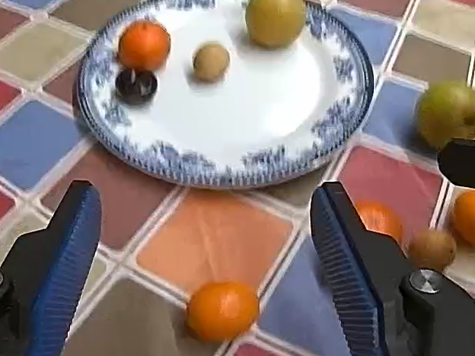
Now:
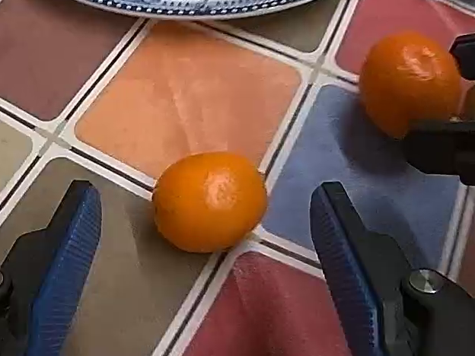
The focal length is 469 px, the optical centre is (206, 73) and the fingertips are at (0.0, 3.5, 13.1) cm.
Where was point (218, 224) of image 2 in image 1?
[227, 324]
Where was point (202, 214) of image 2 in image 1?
[216, 318]
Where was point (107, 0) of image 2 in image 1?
[159, 170]
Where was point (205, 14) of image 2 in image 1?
[228, 184]
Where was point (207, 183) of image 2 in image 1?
[221, 301]
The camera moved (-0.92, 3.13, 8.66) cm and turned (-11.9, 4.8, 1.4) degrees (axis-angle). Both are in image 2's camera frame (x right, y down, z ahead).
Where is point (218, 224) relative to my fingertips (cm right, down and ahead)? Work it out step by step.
Match in image 1: (227, 324)
Lens distortion: too large to triangulate
Depth ≈ 12.9 cm
Right of the camera ≈ 0.4 cm
Down from the camera ≈ 4.3 cm
From the fingertips = (right, down, depth) - fingertips = (0.4, 4.3, 12.9) - (0.0, 3.5, 13.1) = (0.4, 0.8, -0.2) cm
Between the fingers? yes
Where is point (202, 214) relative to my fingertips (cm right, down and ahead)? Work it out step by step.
Match in image 1: (216, 318)
Lens distortion: too large to triangulate
Depth ≈ 12.8 cm
Right of the camera ≈ -0.1 cm
Down from the camera ≈ 4.0 cm
From the fingertips = (right, down, depth) - fingertips = (-0.1, 4.0, 12.8) - (0.0, 3.5, 13.1) = (-0.1, 0.5, -0.3) cm
Between the fingers? yes
